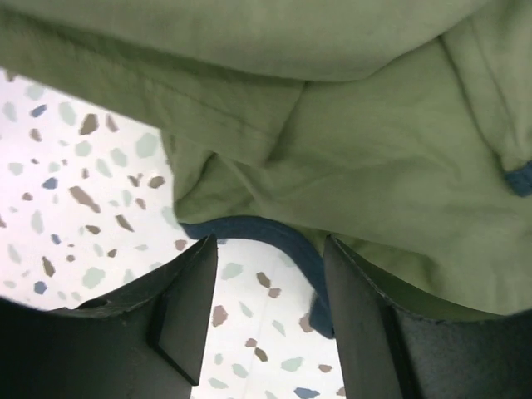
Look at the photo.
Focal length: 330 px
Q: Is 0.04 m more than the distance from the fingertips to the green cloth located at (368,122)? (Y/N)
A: N.
